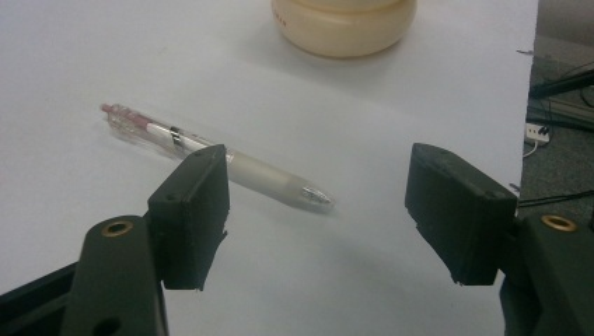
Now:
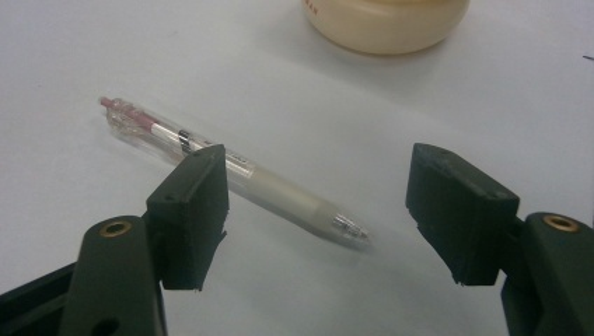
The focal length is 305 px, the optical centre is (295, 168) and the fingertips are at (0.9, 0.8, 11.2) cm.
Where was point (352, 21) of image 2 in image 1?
[316, 30]
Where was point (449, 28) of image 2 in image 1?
[400, 32]
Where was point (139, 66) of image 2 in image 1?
[134, 77]
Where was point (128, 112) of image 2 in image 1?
[125, 115]
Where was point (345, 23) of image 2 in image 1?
[310, 32]
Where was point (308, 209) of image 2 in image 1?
[280, 183]
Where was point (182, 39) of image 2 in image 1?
[171, 53]
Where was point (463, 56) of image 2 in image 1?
[415, 55]
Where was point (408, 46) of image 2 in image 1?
[366, 49]
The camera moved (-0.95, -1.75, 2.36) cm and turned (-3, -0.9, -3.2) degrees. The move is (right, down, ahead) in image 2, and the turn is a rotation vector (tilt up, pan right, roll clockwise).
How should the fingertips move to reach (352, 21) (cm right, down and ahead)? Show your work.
Match in image 1: (316, 30)
Lens distortion: small
Corrected for the turn = (316, 30) rotated by (3, 0.9, 3.2) degrees = (330, 12)
Parallax in x = 330 - 352 = -22 px
Pixels from centre = 330 - 295 = 35 px
Depth = (focal length * move right - pixels from centre * move ahead) / parallax = (305 * (-0.95) - 35 * 2.36) / (-22) = (-289.75 - 82.6) / (-22) = -372.35 / (-22) = 16.9 cm
Right of the camera = (x - centre x) * depth / focal length = (352 - 295) * 16.9 / 305 = 3.2 cm
Down from the camera = (y - centre y) * depth / focal length = (21 - 168) * 16.9 / 305 = -8.1 cm
From the fingertips = (right, down, depth) - fingertips = (3.2, -8.1, 16.9) - (0.9, 0.8, 11.2) = (2.3, -8.9, 5.7) cm
Between the fingers? no
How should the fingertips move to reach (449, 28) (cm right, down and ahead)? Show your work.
Match in image 1: (400, 32)
Lens distortion: small
Corrected for the turn = (400, 32) rotated by (3, 0.9, 3.2) degrees = (416, 18)
Parallax in x = 416 - 449 = -33 px
Pixels from centre = 416 - 295 = 121 px
Depth = (focal length * move right - pixels from centre * move ahead) / parallax = (305 * (-0.95) - 121 * 2.36) / (-33) = (-289.75 - 285.56) / (-33) = -575.31 / (-33) = 17.4 cm
Right of the camera = (x - centre x) * depth / focal length = (449 - 295) * 17.4 / 305 = 8.8 cm
Down from the camera = (y - centre y) * depth / focal length = (28 - 168) * 17.4 / 305 = -8.0 cm
From the fingertips = (right, down, depth) - fingertips = (8.8, -8.0, 17.4) - (0.9, 0.8, 11.2) = (7.9, -8.8, 6.2) cm
Between the fingers? no
